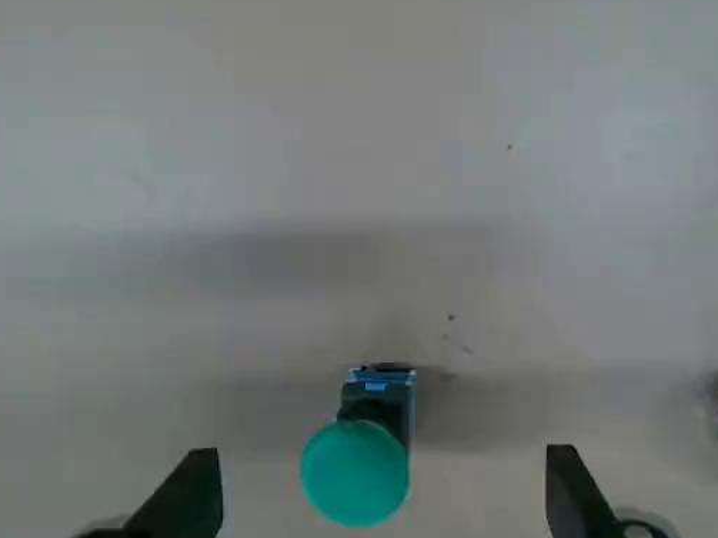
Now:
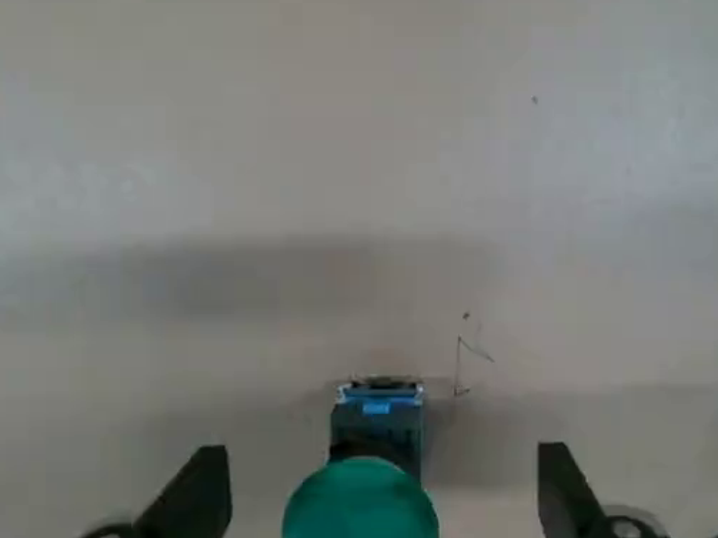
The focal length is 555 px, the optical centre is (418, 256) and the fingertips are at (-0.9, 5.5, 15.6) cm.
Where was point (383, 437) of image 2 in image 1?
[376, 407]
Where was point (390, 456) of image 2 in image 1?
[379, 421]
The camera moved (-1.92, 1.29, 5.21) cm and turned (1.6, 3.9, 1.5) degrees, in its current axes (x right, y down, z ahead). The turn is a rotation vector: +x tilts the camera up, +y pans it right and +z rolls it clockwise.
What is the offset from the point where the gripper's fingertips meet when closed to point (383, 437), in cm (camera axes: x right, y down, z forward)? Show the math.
Match in image 1: (376, 407)
Lens distortion: small
Without the rotation = (376, 407) rotated by (-1.6, -3.9, -1.5) degrees = (342, 427)
Disparity in x = 342 - 383 = -41 px
Pixels from centre = 342 - 418 = -76 px
Depth = (focal length · move right - pixels from centre · move ahead) / disparity = (555 · (-1.92) - (-76) · 5.21) / (-41) = (-1065.6 - (-395.96)) / (-41) = -669.64 / (-41) = 16.3 cm
Right of the camera = (x - centre x) · depth / focal length = (383 - 418) · 16.3 / 555 = -1.0 cm
Down from the camera = (y - centre y) · depth / focal length = (437 - 256) · 16.3 / 555 = 5.3 cm
Offset = (right, down, depth) - fingertips = (-1.0, 5.3, 16.3) - (-0.9, 5.5, 15.6) = (-0.1, -0.2, 0.7) cm
Between the fingers? maybe
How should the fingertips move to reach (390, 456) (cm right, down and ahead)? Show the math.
Match in image 1: (379, 421)
Lens distortion: small
Without the rotation = (379, 421) rotated by (-1.6, -3.9, -1.5) degrees = (345, 441)
Disparity in x = 345 - 390 = -45 px
Pixels from centre = 345 - 418 = -73 px
Depth = (focal length · move right - pixels from centre · move ahead) / disparity = (555 · (-1.92) - (-73) · 5.21) / (-45) = (-1065.6 - (-380.33)) / (-45) = -685.27 / (-45) = 15.2 cm
Right of the camera = (x - centre x) · depth / focal length = (390 - 418) · 15.2 / 555 = -0.8 cm
Down from the camera = (y - centre y) · depth / focal length = (456 - 256) · 15.2 / 555 = 5.5 cm
Offset = (right, down, depth) - fingertips = (-0.8, 5.5, 15.2) - (-0.9, 5.5, 15.6) = (0.1, 0.0, -0.4) cm
Between the fingers? yes
